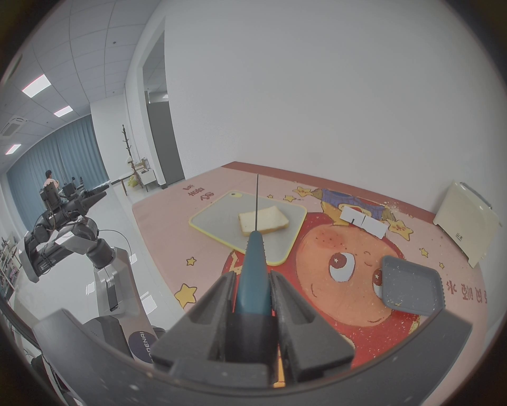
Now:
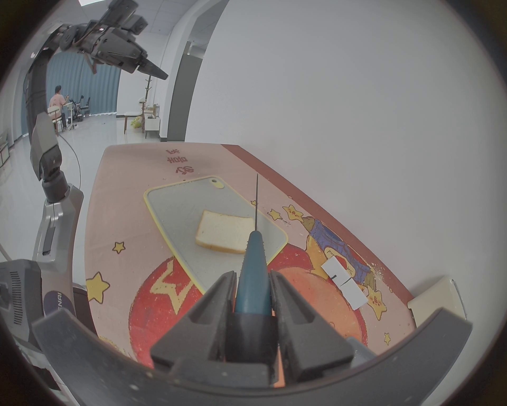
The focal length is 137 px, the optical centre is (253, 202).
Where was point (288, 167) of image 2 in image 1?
[283, 159]
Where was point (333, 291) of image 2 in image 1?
[357, 231]
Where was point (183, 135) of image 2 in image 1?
[182, 174]
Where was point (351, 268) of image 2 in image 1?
[366, 211]
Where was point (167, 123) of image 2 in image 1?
[161, 170]
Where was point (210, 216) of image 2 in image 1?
[245, 215]
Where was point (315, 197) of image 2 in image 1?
[315, 173]
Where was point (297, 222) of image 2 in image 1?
[308, 196]
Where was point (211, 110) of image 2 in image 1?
[198, 142]
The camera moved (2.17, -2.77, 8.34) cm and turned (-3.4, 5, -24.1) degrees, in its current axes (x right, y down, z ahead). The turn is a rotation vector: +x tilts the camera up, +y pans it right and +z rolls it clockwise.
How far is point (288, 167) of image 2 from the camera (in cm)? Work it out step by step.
Match in image 1: (283, 159)
Lens distortion: small
Corrected for the turn = (283, 159) rotated by (3.4, -5, 24.1) degrees = (288, 165)
Disparity in y = 165 − 167 = -2 px, too small to triangulate
Estimated depth ≈ 51.7 cm
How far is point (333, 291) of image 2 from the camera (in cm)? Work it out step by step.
Match in image 1: (357, 231)
Lens distortion: too large to triangulate
Estimated depth ≈ 20.3 cm
